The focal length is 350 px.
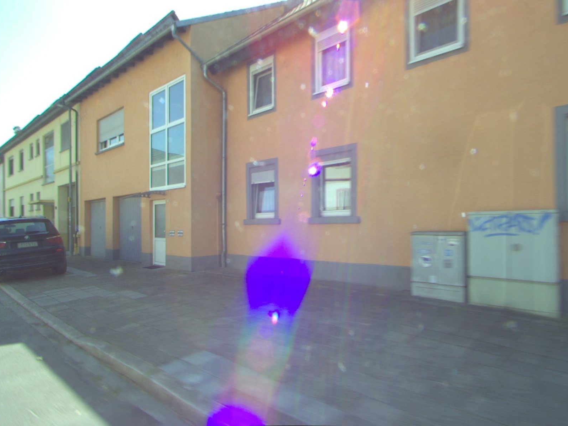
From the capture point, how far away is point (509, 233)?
5113 mm

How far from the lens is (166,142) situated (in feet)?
35.1

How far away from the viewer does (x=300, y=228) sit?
8.49 meters

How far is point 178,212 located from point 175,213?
19 cm

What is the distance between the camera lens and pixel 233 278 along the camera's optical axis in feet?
28.1

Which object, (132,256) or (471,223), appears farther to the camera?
(132,256)

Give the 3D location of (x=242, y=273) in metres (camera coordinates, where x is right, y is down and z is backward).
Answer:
(-1.07, 1.54, -9.15)

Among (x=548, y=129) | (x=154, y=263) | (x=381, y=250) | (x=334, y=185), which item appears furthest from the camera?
(x=154, y=263)

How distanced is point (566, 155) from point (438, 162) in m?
1.82

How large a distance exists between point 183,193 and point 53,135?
14.2 m

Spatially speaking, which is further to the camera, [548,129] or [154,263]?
[154,263]

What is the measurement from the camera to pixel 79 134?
16.0 meters

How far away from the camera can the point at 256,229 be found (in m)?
9.55

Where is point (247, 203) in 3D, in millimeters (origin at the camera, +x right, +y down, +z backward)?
(-1022, -244, -9842)

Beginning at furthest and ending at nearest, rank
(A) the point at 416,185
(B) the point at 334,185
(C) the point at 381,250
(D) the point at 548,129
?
1. (B) the point at 334,185
2. (C) the point at 381,250
3. (A) the point at 416,185
4. (D) the point at 548,129

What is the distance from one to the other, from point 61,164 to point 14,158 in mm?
11825

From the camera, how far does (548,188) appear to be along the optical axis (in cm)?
520

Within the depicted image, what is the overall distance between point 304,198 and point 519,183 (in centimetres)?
440

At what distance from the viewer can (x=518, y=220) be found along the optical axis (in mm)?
5052

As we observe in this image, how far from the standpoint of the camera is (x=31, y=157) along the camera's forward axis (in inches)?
867

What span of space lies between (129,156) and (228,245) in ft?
17.1

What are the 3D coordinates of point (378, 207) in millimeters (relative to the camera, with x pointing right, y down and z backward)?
(1932, -117, -7061)

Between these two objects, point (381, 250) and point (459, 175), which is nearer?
point (459, 175)
